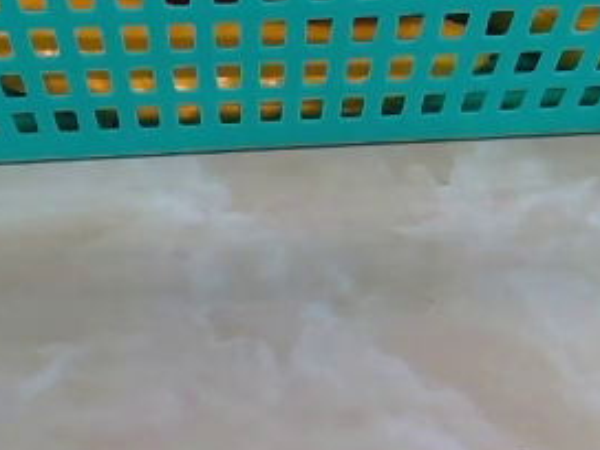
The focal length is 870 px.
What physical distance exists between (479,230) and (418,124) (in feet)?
0.113

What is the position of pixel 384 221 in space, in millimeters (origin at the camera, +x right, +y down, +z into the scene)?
(22, 0, 231)

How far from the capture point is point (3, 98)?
0.712 feet

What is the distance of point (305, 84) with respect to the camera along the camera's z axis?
0.224m

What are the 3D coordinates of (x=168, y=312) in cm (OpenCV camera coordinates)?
(-3.2, 2.1, 20.6)

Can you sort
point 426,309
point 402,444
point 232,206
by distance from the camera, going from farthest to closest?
point 232,206, point 426,309, point 402,444

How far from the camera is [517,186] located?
0.242 metres

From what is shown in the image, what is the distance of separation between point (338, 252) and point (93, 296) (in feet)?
0.204

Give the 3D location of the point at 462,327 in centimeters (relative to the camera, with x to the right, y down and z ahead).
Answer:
(3.8, 2.4, 20.5)

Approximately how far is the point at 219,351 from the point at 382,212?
0.204 feet

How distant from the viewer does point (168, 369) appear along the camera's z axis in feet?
0.637

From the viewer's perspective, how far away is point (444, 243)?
22.6 cm

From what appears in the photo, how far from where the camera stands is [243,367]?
19.5cm

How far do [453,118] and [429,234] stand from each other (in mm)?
35

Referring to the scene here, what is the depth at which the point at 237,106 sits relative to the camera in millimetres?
236

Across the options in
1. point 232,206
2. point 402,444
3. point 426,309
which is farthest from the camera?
point 232,206

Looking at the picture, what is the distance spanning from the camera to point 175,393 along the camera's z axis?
0.189m

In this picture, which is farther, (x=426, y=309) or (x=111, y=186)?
(x=111, y=186)

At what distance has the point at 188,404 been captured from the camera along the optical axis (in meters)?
0.188

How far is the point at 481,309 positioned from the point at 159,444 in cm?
8.3

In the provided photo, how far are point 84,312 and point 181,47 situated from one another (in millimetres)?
67

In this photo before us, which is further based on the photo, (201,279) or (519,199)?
(519,199)

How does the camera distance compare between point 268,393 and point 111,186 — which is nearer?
point 268,393
